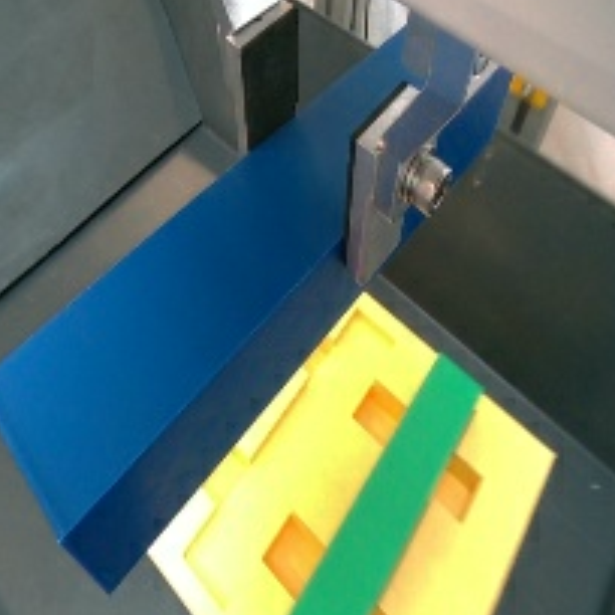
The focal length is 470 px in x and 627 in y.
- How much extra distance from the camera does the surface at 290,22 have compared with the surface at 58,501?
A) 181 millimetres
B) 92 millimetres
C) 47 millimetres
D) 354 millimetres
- C
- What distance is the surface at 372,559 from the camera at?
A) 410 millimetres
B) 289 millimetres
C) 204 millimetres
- B
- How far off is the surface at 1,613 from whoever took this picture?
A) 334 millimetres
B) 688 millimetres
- A
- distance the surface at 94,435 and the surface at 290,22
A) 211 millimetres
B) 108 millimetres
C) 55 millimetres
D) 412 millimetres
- B
